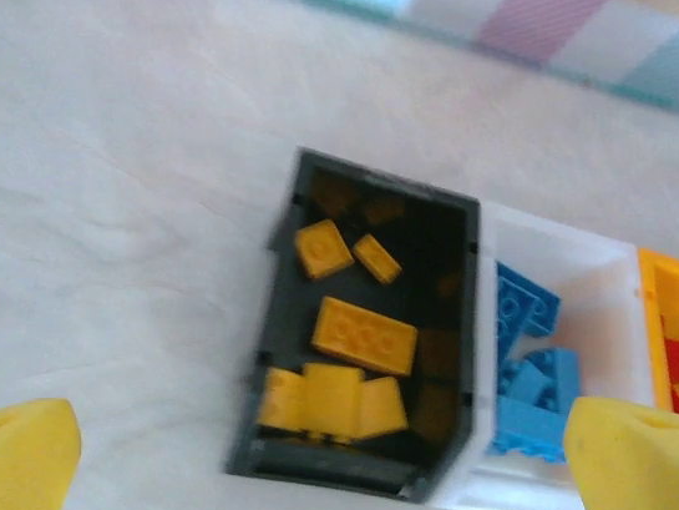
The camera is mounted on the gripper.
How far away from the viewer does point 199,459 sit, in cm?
Approx. 28.6 cm.
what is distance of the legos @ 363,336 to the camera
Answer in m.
Approx. 0.318 m.
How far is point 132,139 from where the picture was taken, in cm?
Approx. 33.7 cm.
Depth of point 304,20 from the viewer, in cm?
Approx. 42.2 cm.
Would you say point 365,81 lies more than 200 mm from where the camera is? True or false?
True.
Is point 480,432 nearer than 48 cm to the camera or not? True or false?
True.
